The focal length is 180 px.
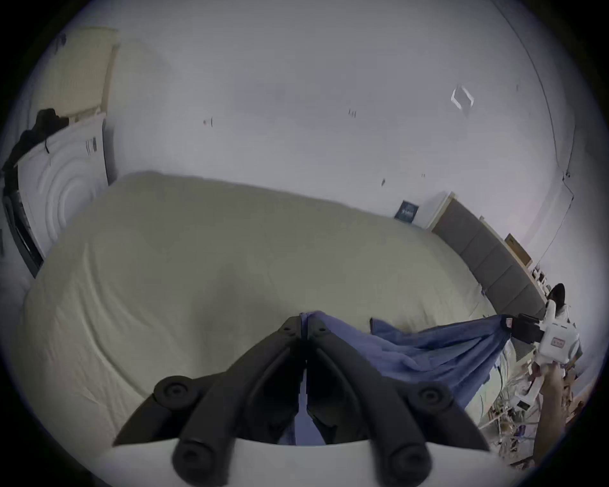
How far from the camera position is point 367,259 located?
2.077ft

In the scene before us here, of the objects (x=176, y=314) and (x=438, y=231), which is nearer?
(x=176, y=314)

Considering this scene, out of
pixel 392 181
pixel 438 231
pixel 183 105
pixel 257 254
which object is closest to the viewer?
pixel 257 254

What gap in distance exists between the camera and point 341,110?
68.8 centimetres

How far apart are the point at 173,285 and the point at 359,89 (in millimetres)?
1024

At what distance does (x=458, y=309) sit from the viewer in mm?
548

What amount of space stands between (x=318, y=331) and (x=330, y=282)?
0.412 m

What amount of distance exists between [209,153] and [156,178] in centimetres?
29.1

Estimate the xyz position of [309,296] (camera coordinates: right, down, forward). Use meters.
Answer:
(0.011, 0.132, 0.436)

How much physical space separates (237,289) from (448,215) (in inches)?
54.47

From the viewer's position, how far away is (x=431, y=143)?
0.811 meters

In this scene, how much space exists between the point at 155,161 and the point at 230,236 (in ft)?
2.359

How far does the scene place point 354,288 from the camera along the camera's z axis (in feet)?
1.647

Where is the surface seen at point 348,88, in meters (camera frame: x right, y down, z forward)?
(0.200, -0.712, 0.617)

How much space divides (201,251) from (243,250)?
0.118 m

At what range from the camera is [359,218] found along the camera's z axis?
894mm

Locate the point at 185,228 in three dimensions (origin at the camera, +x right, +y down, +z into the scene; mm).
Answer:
(-361, -45, 472)

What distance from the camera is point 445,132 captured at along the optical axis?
757 millimetres

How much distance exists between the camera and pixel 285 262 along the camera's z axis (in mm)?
503

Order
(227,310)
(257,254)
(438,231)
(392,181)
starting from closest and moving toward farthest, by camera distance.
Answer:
(227,310) → (257,254) → (392,181) → (438,231)

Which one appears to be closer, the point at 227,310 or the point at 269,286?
the point at 227,310

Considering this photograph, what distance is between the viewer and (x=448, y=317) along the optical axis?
19.90 inches

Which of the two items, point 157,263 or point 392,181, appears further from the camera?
point 392,181
